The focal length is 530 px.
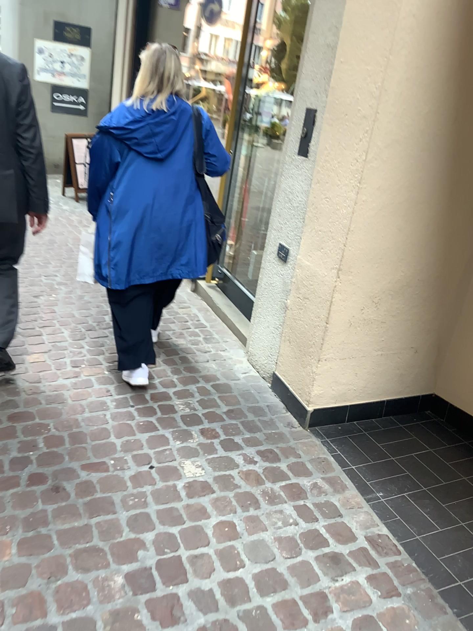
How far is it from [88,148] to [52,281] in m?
1.65

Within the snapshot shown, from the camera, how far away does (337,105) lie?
2.06m

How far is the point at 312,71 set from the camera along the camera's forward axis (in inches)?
89.9

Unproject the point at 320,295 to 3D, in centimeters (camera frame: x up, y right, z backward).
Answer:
(6, 37, -231)

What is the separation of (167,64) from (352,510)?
199cm

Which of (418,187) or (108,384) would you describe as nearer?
(418,187)

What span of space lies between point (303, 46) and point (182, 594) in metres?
2.16

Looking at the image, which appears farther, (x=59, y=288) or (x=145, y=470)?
(x=59, y=288)

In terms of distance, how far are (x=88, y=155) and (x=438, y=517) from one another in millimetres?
2119

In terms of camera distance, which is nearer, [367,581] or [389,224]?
[367,581]

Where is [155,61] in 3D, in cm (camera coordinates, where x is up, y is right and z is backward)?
(108, -35, -230)

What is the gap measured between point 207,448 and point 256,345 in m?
0.79

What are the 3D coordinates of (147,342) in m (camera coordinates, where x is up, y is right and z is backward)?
(-0.17, -0.44, -2.60)

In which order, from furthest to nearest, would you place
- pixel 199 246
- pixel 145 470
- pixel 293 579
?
pixel 199 246 → pixel 145 470 → pixel 293 579

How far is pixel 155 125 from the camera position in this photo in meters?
2.34

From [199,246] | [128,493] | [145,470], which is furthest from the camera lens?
[199,246]

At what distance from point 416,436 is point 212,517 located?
1082 millimetres

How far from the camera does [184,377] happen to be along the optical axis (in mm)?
2740

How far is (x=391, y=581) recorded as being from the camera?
63.8 inches

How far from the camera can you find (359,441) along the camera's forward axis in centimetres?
233

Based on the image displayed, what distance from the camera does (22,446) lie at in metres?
2.05

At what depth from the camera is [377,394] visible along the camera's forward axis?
2.51 metres

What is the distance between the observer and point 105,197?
244 cm
